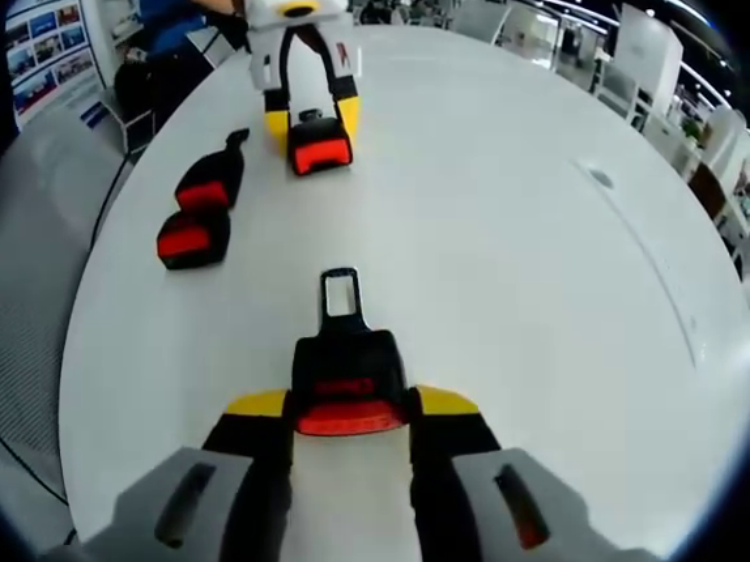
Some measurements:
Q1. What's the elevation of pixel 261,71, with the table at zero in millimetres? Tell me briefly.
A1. Its height is 89 mm.

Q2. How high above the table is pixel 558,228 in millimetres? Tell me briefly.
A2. Its height is 0 mm.

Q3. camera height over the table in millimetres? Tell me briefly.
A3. It's 140 mm up.

